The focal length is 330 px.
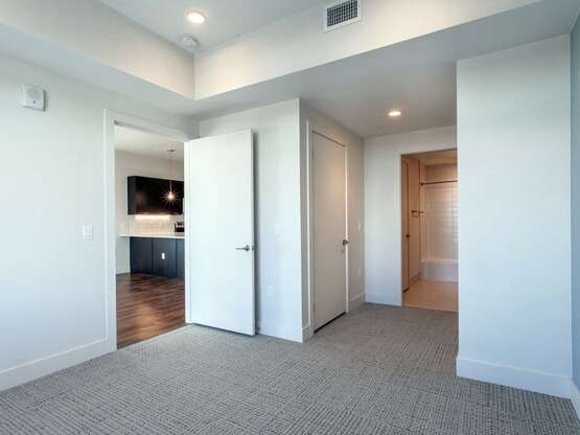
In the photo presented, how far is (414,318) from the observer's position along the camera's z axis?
3.83m

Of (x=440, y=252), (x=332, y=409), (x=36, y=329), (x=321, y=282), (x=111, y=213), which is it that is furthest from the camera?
(x=440, y=252)

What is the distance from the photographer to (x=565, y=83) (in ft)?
6.74

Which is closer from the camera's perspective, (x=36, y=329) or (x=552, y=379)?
(x=552, y=379)

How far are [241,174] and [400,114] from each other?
1858 mm

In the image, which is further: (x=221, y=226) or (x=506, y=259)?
(x=221, y=226)

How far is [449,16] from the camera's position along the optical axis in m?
1.96

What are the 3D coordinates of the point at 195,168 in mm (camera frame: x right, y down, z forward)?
(-1036, -537, 3686)

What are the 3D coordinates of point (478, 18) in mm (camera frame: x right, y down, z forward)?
(1087, -1149, 1880)

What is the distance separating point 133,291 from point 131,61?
388cm

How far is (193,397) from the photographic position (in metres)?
2.19

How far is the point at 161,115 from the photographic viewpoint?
137 inches

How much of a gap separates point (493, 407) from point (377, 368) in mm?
801

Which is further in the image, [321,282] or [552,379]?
[321,282]

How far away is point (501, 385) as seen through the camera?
7.32ft

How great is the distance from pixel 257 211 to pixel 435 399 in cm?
222

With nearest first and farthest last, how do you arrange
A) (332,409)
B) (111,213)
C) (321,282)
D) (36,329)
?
(332,409)
(36,329)
(111,213)
(321,282)

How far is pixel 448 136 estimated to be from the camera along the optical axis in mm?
4095

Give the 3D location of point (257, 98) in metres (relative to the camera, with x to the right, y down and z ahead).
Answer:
(-0.31, -1.14, 3.18)

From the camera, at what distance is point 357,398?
2.14m

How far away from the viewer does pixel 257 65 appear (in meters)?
2.77

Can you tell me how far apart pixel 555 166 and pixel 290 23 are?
2136 mm

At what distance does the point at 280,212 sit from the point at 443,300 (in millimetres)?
2946
